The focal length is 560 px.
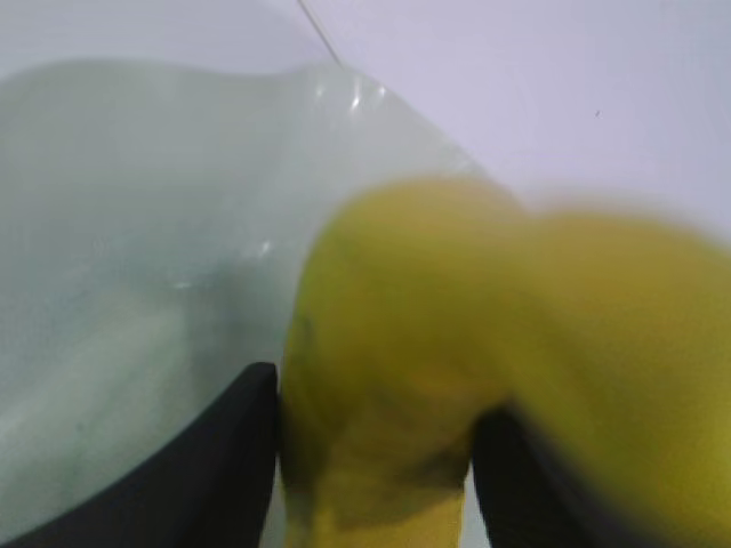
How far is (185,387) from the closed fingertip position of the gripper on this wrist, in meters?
0.070

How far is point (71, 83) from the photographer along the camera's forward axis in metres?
0.151

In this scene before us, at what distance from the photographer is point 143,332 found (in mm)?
158

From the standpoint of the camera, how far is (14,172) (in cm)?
14.1

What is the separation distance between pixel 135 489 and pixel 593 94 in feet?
1.206

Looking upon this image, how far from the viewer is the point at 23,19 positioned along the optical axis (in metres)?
0.143

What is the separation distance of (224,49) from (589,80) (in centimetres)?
26.6

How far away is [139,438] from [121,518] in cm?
9.5

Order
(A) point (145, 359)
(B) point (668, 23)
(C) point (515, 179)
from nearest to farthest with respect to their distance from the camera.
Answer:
1. (A) point (145, 359)
2. (C) point (515, 179)
3. (B) point (668, 23)

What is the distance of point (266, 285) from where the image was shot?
18.2 cm

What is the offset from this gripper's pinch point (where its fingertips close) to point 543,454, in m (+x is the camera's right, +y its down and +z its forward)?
(0.023, -0.003, -0.038)

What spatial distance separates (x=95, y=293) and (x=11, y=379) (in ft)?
0.091

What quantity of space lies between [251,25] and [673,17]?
17.33 inches

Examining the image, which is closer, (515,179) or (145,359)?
(145,359)

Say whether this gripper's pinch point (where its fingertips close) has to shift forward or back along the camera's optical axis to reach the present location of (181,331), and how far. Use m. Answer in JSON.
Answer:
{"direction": "forward", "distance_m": 0.044}

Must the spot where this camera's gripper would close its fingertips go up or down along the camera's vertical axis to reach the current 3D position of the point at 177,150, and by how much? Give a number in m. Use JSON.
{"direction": "up", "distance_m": 0.063}

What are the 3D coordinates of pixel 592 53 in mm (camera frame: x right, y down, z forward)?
(147, -132, 369)

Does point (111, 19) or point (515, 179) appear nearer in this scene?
point (111, 19)

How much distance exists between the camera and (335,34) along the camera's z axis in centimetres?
21.7

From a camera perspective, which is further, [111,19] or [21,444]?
[111,19]

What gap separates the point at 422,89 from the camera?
24.9 cm

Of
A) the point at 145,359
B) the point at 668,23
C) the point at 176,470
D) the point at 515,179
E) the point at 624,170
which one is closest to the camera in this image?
the point at 176,470

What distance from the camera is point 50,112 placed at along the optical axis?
0.147 meters

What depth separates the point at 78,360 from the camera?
0.146 metres

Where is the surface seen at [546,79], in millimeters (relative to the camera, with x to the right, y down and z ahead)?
(104, -101, 325)

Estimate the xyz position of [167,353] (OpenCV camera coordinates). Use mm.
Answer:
(-57, 28, 161)

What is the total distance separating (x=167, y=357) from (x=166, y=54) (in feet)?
0.296
